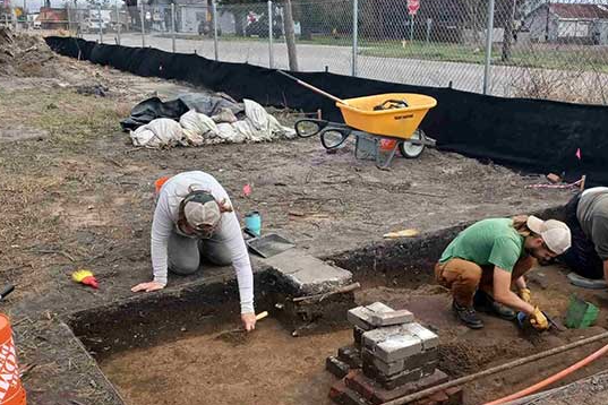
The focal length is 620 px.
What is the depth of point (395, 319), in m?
3.60
